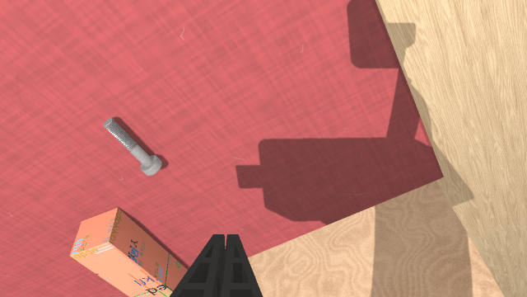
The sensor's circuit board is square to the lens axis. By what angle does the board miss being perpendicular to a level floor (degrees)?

Approx. 48 deg.

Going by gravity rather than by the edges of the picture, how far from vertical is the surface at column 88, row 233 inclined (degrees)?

Approx. 0 deg.

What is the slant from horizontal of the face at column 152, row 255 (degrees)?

Approx. 90 deg.

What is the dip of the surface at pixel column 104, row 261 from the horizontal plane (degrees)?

Approx. 0 deg.

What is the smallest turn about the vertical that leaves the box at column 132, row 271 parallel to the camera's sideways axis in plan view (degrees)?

Approx. 67 deg.

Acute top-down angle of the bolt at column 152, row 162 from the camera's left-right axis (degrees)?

Approx. 64 deg.

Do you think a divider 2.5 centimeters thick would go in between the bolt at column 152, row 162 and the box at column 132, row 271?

Yes.

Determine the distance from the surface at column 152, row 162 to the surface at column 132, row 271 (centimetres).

Approx. 8.3 centimeters.

